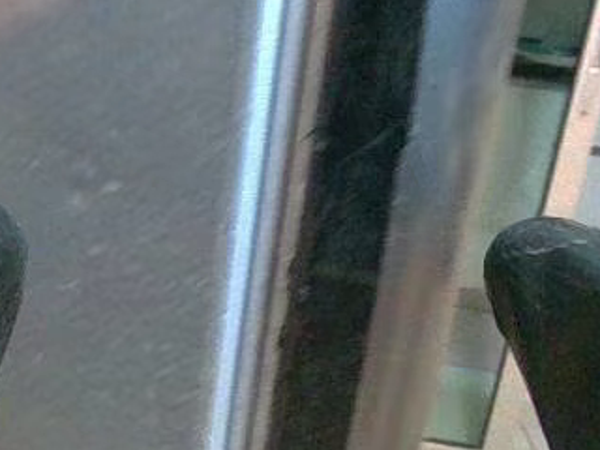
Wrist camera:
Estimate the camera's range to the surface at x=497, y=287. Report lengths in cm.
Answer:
11.2cm
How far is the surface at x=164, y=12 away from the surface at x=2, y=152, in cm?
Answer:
3.2cm
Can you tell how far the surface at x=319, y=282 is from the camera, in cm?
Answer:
12.4cm
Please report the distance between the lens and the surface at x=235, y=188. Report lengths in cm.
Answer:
11.9cm
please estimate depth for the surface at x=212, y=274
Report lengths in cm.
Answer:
12.9cm
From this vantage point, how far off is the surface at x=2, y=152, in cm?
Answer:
10.9cm
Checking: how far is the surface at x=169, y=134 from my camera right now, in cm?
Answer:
11.4cm
